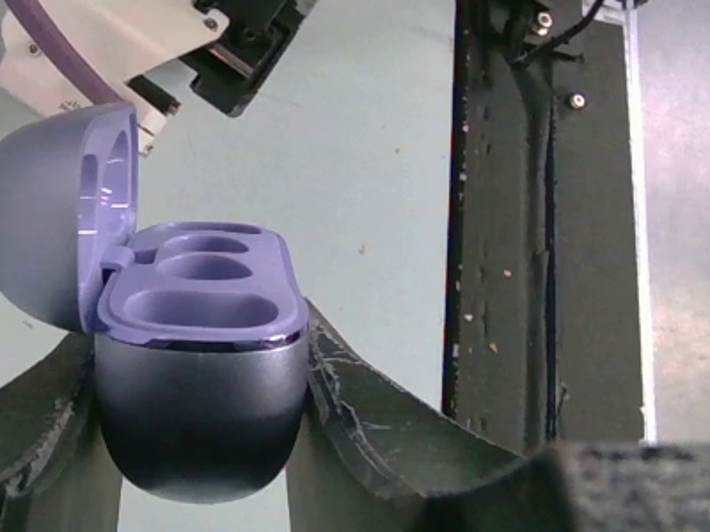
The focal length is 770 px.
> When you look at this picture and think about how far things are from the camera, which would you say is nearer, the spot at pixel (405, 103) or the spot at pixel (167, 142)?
The spot at pixel (167, 142)
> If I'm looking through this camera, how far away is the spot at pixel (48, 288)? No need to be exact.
Around 9 cm
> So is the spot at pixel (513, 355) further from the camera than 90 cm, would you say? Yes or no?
No
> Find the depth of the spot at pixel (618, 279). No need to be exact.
Around 49 cm
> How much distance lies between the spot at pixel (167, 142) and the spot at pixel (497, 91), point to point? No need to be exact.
Around 21 cm
